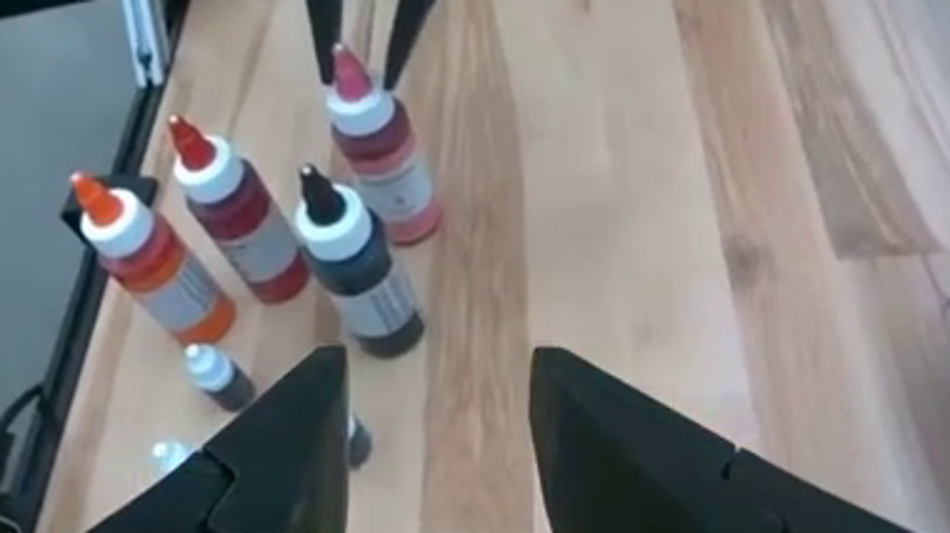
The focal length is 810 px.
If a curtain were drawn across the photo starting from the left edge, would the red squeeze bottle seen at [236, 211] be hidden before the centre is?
Yes
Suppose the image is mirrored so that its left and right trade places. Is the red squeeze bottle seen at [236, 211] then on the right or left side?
Right
